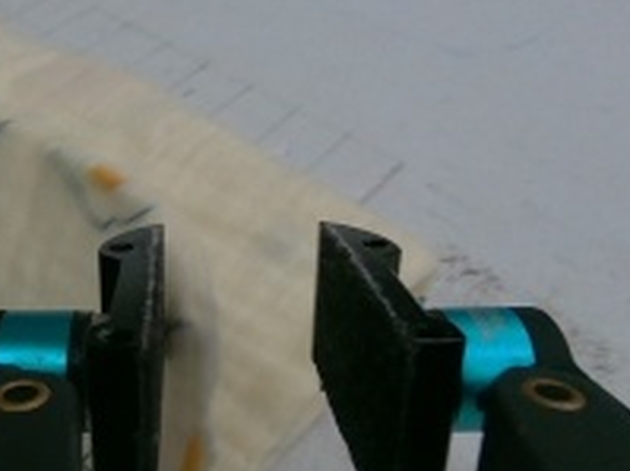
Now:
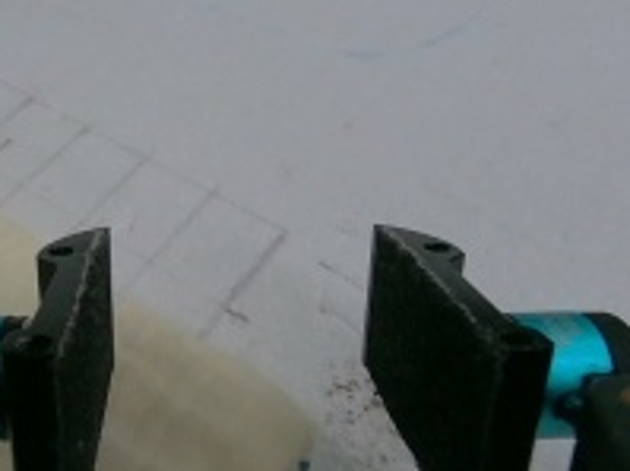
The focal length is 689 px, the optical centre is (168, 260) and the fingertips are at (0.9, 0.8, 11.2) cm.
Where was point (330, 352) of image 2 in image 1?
[436, 240]
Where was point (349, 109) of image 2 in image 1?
[446, 89]
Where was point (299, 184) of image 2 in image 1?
[410, 135]
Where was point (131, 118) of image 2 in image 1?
[282, 82]
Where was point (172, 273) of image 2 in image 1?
[318, 183]
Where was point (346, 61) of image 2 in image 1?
[444, 57]
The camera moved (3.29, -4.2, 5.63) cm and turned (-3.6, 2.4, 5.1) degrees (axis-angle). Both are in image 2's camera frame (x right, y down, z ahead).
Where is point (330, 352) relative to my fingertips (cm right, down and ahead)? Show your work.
Same point in image 1: (436, 240)
Lens distortion: small
Corrected for the turn = (436, 240) rotated by (3.6, -2.4, -5.1) degrees = (400, 175)
Parallax in y = 175 − 352 = -177 px
Pixels from centre = 175 − 260 = -85 px
Depth = (focal length × move down − pixels from centre × move ahead) ÷ parallax = (689 × (-4.2) − (-85) × 5.63) ÷ (-177) = (-2893.8 − (-478.55)) ÷ (-177) = -2415.25 ÷ (-177) = 13.6 cm
Right of the camera = (x − centre x) × depth ÷ focal length = (330 − 168) × 13.6 ÷ 689 = 3.2 cm
Down from the camera = (y − centre y) × depth ÷ focal length = (352 − 260) × 13.6 ÷ 689 = 1.8 cm
From the fingertips = (right, down, depth) − fingertips = (3.2, 1.8, 13.6) − (0.9, 0.8, 11.2) = (2.3, 1.0, 2.4) cm
Between the fingers? no
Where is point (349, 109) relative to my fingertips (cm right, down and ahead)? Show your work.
Same point in image 1: (446, 89)
Lens distortion: small
Corrected for the turn = (446, 89) rotated by (3.6, -2.4, -5.1) degrees = (400, 22)
Parallax in y = 22 − 109 = -87 px
Pixels from centre = 22 − 260 = -238 px
Depth = (focal length × move down − pixels from centre × move ahead) ÷ parallax = (689 × (-4.2) − (-238) × 5.63) ÷ (-87) = (-2893.8 − (-1339.94)) ÷ (-87) = -1553.86 ÷ (-87) = 17.9 cm
Right of the camera = (x − centre x) × depth ÷ focal length = (349 − 168) × 17.9 ÷ 689 = 4.7 cm
Down from the camera = (y − centre y) × depth ÷ focal length = (109 − 260) × 17.9 ÷ 689 = -3.9 cm
From the fingertips = (right, down, depth) − fingertips = (4.7, -3.9, 17.9) − (0.9, 0.8, 11.2) = (3.8, -4.7, 6.7) cm
Between the fingers? no
